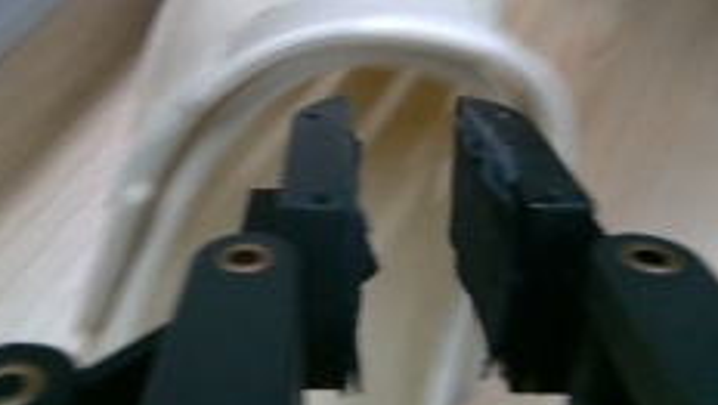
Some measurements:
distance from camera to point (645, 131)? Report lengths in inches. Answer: about 10.6 in
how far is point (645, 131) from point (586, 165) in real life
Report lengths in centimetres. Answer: about 3.4 cm
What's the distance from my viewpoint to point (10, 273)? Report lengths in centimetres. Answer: about 19.4 cm
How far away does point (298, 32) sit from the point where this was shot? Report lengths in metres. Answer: about 0.126 m
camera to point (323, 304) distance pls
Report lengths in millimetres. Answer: about 80 mm
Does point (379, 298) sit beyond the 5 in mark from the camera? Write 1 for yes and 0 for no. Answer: 1
